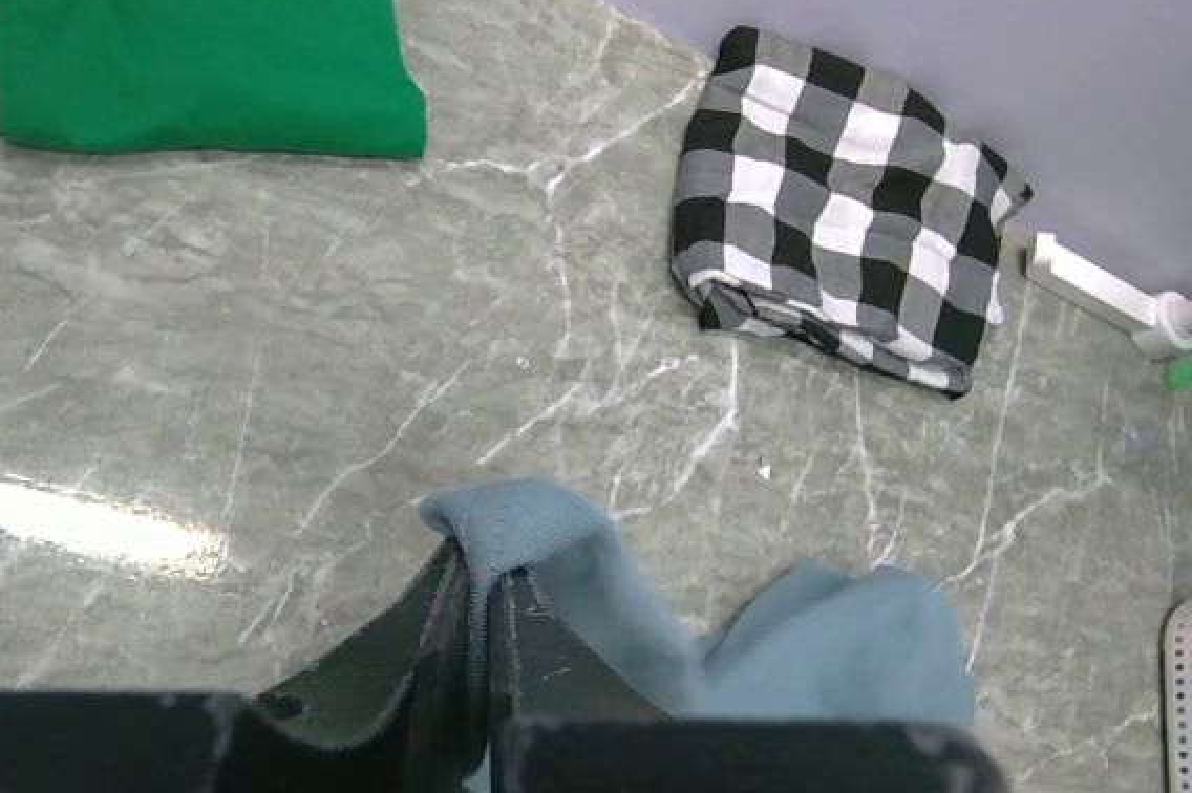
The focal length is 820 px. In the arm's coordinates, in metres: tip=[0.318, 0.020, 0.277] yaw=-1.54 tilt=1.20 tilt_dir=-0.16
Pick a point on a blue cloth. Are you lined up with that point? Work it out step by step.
Blue cloth: at (829, 645)
Spot straight below the gripper: (484, 560)
Error right in the image ≈ 0.335 m
Error up in the image ≈ 0.006 m (measured parallel to the ground, though from here the point appears below the landing spot)
Image right, in the arm's axes = (cos(yaw), sin(yaw)) = (cos(-1.54), sin(-1.54)) = (0.031, -1.000)
Image up, in the arm's axes = (-sin(yaw), cos(yaw)) = (1.000, 0.031)
Move = error right × image right + error up × image up = 0.335 × (0.031, -1.000) + 0.006 × (1.000, 0.031) = (0.016, -0.335) m
Goal = tip + move = (0.318, 0.020) + (0.016, -0.335) = (0.334, -0.315) m
Length of the move = √(0.016² + (-0.335)²) = 0.335 m
Lined up (within 0.02 m)? 0.335 ≥ 0.02, so no
